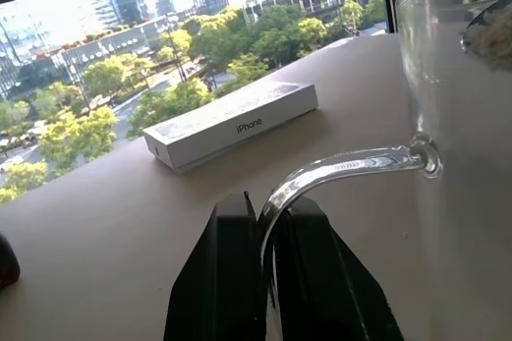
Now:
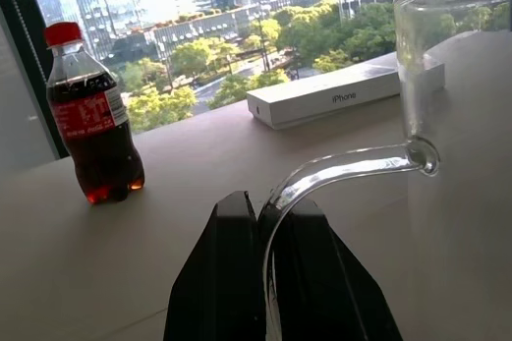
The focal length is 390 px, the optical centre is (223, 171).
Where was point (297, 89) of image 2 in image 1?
[197, 122]
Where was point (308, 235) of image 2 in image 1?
on the gripper
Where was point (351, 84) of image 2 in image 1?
[255, 109]
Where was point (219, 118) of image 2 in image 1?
[120, 161]
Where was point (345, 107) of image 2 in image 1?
[253, 135]
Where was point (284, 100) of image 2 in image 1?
[182, 139]
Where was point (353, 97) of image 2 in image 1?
[259, 124]
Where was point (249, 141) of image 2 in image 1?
[151, 189]
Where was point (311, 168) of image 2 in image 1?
moved
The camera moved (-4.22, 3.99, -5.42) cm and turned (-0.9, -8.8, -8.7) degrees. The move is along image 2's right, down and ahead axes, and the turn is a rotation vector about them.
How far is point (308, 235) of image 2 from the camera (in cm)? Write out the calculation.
Match in image 1: it moves with the camera, so can't triangulate
Depth ≈ 7.3 cm
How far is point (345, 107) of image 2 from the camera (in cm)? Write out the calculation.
Match in image 1: (253, 135)
Lens distortion: small
Corrected for the turn = (253, 135) rotated by (0.9, 8.8, 8.7) degrees = (320, 138)
Disparity in y = 138 − 107 = 31 px
Pixels from centre = 138 − 171 = -33 px
Depth = (focal length × move down − pixels from centre × move ahead) / disparity = (390 × 3.99 − (-33) × (-5.42)) / 31 = (1556.1 − 178.86) / 31 = 1377.24 / 31 = 44.4 cm
